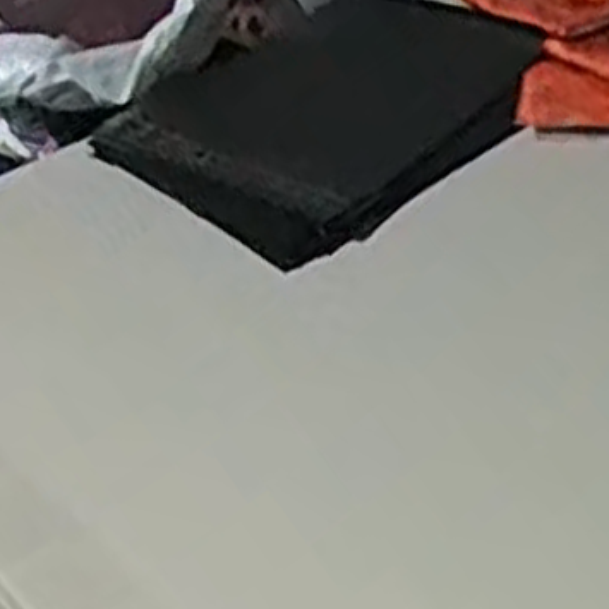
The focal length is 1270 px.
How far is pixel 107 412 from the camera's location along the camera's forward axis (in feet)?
2.48

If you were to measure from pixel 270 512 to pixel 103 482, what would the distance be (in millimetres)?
99

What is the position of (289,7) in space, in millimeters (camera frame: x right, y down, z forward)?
(-13, -252, 1078)

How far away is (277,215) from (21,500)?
22.0 centimetres

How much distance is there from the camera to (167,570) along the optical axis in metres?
0.76

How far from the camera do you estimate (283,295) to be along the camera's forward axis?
754 millimetres

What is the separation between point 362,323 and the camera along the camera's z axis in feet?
2.44

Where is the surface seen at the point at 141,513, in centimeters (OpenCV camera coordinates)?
(-9.5, 12.3, 76.2)

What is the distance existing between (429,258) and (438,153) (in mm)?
77

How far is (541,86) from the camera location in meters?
0.82

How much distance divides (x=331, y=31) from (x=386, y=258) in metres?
0.26

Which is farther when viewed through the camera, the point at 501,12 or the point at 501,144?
the point at 501,12

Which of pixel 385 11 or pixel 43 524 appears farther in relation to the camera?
pixel 385 11

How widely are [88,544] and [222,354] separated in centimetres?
13.4

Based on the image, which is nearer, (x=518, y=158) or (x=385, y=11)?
(x=518, y=158)

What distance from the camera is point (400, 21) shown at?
89.0cm

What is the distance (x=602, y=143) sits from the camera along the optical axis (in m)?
0.79

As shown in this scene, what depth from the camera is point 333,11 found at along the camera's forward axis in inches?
37.92

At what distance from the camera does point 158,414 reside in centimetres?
76.4

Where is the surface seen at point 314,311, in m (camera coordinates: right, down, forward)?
(0.006, 0.004, 0.748)

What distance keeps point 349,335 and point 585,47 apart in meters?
0.26
